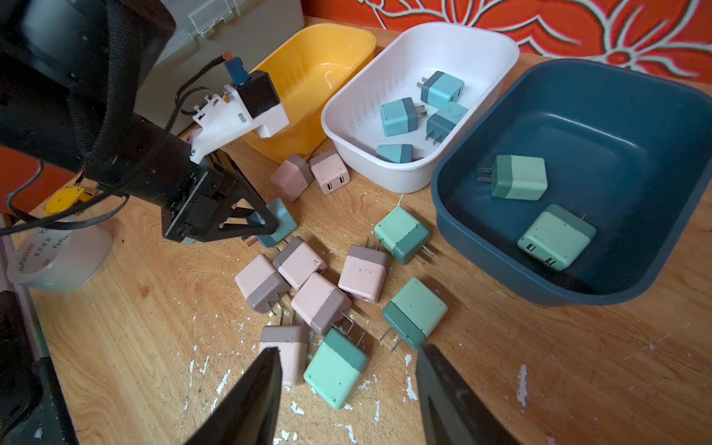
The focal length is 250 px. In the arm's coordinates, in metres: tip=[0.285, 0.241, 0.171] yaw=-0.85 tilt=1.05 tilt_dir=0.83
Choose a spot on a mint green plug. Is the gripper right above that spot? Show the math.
Mint green plug: at (560, 234)
Where the gripper would land: (381, 377)
Error right in the picture ≈ 0.168 m
Error up in the picture ≈ 0.102 m
Picture right, in the arm's axes = (cos(yaw), sin(yaw)) = (cos(-0.85), sin(-0.85)) = (0.660, -0.751)
Picture up, in the arm's axes = (-sin(yaw), cos(yaw)) = (0.751, 0.660)
Move = error right * picture right + error up * picture up = 0.168 * (0.660, -0.751) + 0.102 * (0.751, 0.660) = (0.187, -0.059) m
Goal = tip + move = (0.285, 0.241) + (0.187, -0.059) = (0.472, 0.182) m
Distance to move = sqrt(0.187^2 + (-0.059)^2) = 0.196 m
Lined up (within 0.02 m)? 0.196 >= 0.02, so no
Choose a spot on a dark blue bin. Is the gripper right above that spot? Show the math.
Dark blue bin: at (616, 127)
Where the gripper would land: (381, 377)
Error right in the picture ≈ 0.281 m
Error up in the picture ≈ 0.226 m
Picture right, in the arm's axes = (cos(yaw), sin(yaw)) = (cos(-0.85), sin(-0.85)) = (0.660, -0.751)
Picture up, in the arm's axes = (-sin(yaw), cos(yaw)) = (0.751, 0.660)
Move = error right * picture right + error up * picture up = 0.281 * (0.660, -0.751) + 0.226 * (0.751, 0.660) = (0.355, -0.062) m
Goal = tip + move = (0.285, 0.241) + (0.355, -0.062) = (0.640, 0.179) m
Distance to move = sqrt(0.355^2 + (-0.062)^2) = 0.360 m
Lined up (within 0.02 m)? 0.360 >= 0.02, so no
